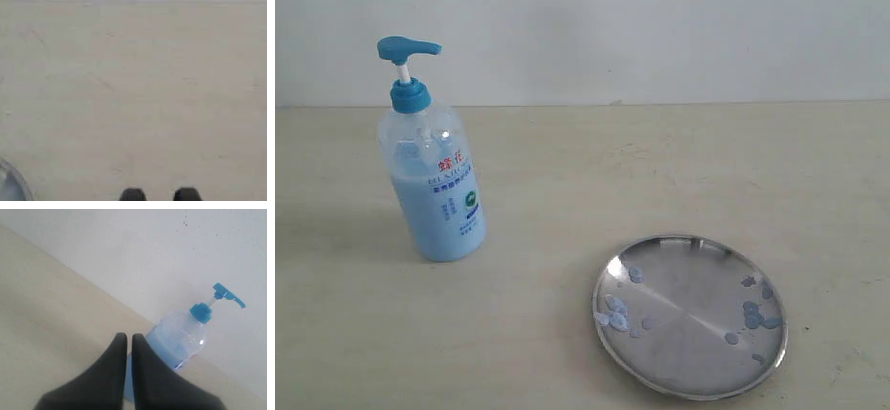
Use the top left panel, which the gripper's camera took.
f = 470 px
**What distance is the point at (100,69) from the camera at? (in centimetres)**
About 53 centimetres.

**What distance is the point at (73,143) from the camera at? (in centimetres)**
About 42 centimetres.

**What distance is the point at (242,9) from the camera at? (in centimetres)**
About 67 centimetres.

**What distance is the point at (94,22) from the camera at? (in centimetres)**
About 63 centimetres.

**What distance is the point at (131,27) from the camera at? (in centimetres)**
About 62 centimetres.

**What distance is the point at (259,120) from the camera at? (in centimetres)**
About 45 centimetres.

